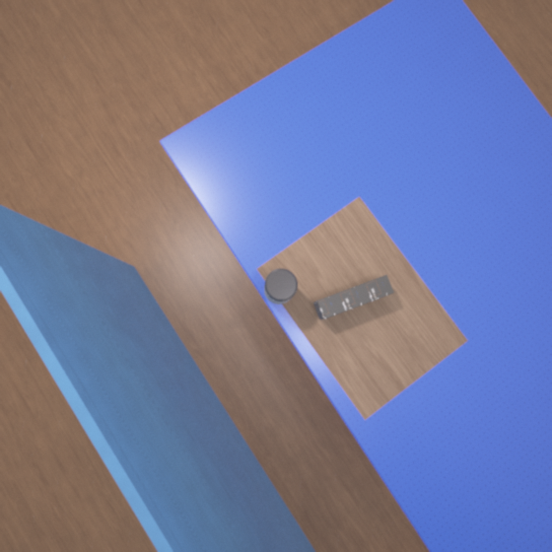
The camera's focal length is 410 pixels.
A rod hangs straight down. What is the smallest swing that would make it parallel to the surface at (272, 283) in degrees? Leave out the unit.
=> 89
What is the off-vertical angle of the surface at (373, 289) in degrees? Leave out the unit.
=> 90
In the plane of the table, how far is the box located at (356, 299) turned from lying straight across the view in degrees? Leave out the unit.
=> 20
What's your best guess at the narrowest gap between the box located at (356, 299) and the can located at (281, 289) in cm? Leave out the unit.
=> 5.0
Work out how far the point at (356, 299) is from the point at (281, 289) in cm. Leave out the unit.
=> 17.1
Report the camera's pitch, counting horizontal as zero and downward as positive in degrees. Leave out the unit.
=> 83
